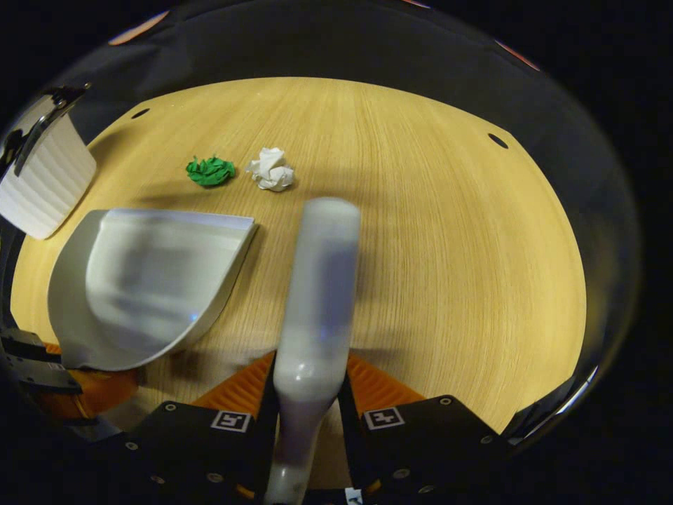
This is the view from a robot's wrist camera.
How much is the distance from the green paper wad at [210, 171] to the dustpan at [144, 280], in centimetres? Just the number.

12.2

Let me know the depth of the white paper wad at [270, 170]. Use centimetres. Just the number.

15.6

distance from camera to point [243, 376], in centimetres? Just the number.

9.3

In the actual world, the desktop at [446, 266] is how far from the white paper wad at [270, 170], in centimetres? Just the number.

16.7

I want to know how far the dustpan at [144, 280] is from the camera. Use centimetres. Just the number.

13.3

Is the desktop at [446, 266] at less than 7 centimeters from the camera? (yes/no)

no

